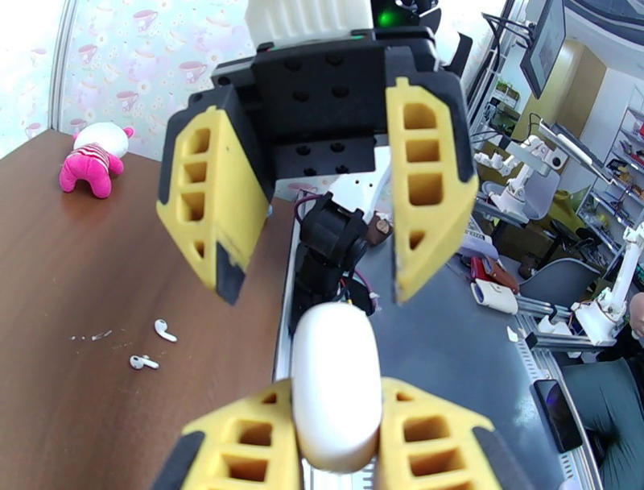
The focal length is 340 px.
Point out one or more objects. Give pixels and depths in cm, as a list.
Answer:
- bench [97,266]: 38.0 cm
- white charging case [334,386]: 6.4 cm

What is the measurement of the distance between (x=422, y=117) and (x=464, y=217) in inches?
1.37

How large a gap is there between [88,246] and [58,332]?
161 mm

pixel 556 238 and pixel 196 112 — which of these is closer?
pixel 196 112

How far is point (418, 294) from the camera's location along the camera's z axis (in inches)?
23.40

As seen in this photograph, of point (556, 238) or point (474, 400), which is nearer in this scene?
point (474, 400)

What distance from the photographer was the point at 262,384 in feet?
1.137

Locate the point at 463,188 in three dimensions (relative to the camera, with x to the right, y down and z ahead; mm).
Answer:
(37, -12, 90)

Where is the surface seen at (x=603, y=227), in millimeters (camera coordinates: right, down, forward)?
(2723, -27, 2520)

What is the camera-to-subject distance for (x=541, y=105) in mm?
3696

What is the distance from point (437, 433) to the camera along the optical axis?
0.065 metres

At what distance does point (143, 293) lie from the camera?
382mm

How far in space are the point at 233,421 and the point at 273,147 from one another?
11.8cm

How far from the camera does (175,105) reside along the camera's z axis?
673 millimetres

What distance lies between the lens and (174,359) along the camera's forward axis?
328mm

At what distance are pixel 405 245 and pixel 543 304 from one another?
31.00 inches

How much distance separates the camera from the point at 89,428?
0.697ft

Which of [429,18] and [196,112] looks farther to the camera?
[429,18]
